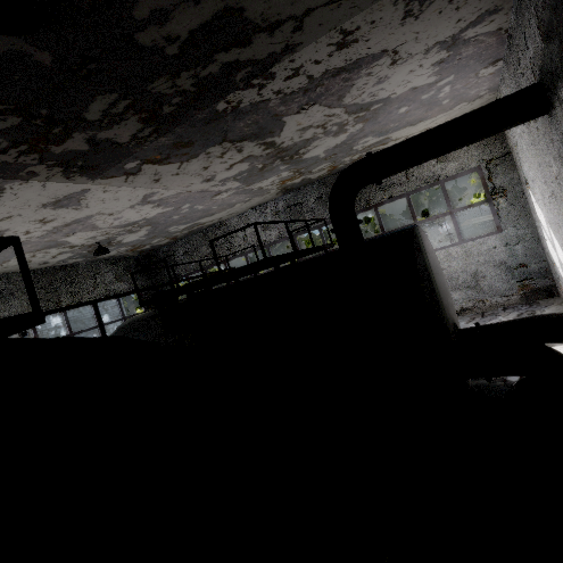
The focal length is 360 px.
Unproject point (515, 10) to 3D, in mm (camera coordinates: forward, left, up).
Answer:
(5786, -4097, 4742)

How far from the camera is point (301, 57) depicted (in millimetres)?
5721

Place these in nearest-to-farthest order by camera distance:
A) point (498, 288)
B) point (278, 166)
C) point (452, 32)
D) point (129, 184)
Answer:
point (452, 32) < point (129, 184) < point (278, 166) < point (498, 288)

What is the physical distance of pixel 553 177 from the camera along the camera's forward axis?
718 centimetres

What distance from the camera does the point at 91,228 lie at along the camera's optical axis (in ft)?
40.1

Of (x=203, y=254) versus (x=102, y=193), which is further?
(x=203, y=254)

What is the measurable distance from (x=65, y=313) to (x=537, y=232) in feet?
62.0

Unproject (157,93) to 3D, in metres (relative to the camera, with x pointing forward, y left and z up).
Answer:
(5.66, 1.94, 2.96)

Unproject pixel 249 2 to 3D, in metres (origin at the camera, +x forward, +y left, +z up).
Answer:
(4.26, 0.39, 3.42)

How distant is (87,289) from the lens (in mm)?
17565

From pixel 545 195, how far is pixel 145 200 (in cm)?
1092

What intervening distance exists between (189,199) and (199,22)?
26.8 ft

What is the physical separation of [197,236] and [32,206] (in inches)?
397

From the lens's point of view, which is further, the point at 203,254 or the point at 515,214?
the point at 203,254

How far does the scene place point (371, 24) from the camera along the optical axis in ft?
17.5

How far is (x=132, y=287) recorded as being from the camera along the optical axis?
64.3ft

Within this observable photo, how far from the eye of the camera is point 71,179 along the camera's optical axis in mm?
7946

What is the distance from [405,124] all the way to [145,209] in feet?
28.8

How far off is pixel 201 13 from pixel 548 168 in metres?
7.42

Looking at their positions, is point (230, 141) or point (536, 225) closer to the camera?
point (230, 141)

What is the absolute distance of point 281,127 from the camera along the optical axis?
27.6ft

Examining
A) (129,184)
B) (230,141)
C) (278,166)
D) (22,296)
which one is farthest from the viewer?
(22,296)

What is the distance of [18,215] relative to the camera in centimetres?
921
